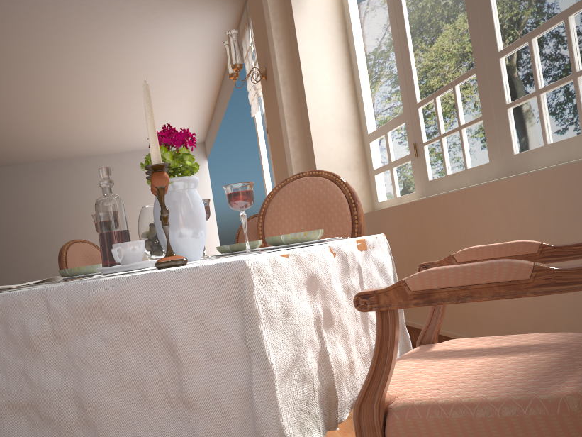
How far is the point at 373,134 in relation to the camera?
409 cm

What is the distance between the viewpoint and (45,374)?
98 centimetres

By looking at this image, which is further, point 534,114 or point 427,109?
point 427,109

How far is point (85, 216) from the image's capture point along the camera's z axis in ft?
58.8

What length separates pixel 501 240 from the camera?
2425 mm

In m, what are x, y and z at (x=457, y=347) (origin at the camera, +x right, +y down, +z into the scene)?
(0.33, 0.26, 1.27)

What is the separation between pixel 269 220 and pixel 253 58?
6217mm

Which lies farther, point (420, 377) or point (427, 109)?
point (427, 109)

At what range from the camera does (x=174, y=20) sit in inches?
349

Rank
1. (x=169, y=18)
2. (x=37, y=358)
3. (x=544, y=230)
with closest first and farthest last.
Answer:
1. (x=37, y=358)
2. (x=544, y=230)
3. (x=169, y=18)

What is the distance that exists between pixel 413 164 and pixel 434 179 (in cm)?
26

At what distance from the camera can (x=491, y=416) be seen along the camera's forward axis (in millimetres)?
875

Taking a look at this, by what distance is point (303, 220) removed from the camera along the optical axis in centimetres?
217

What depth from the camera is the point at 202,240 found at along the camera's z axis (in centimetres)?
130

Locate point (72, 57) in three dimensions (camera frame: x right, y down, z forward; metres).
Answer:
(-3.37, -2.48, 9.69)

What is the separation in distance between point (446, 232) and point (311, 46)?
194 centimetres

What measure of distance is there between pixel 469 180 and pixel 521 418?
7.11 ft

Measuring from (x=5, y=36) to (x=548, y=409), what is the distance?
29.8ft

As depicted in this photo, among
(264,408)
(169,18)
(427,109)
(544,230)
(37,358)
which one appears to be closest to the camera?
(264,408)

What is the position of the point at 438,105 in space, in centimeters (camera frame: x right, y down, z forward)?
(73, -56, 315)

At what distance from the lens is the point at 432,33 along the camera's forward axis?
311cm

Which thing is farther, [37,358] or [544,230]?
[544,230]

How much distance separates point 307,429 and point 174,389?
0.21 meters
